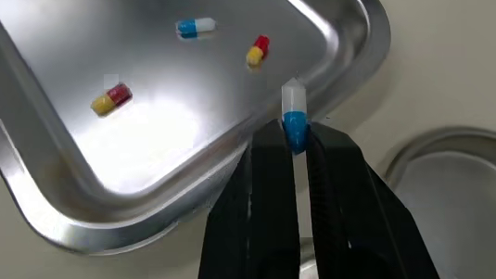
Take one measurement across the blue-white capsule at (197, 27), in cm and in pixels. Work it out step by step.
Actual size ≈ 2.4 cm
Edge pixels: (176, 30), (215, 25)
Size in pixels = √((215 − 176)² + (30 − 25)²) = 39 px
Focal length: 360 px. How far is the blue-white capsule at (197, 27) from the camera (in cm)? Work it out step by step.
Depth = focal length × actual size / size in pixels = 360 × 2.4 / 39 = 22.2 cm
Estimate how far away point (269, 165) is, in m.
0.074
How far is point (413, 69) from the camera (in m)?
0.216
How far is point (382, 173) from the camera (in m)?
0.189
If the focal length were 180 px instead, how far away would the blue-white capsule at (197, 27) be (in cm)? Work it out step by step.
Depth = focal length × actual size / size in pixels = 180 × 2.4 / 39 = 11.1 cm
